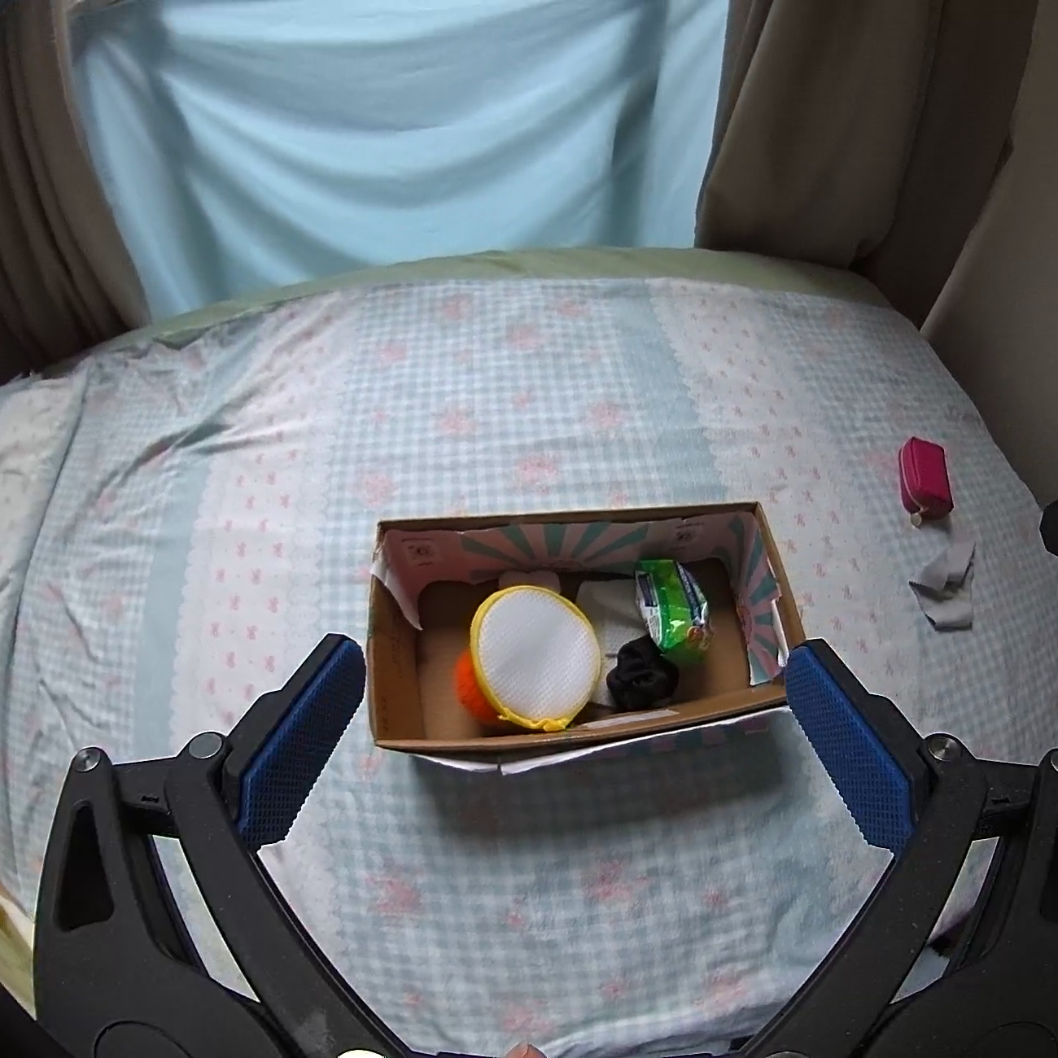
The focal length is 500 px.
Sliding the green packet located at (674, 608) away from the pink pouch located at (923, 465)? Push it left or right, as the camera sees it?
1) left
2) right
1) left
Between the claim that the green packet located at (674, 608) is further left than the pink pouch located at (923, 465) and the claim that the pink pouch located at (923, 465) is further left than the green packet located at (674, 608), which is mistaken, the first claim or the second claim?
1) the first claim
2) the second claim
2) the second claim
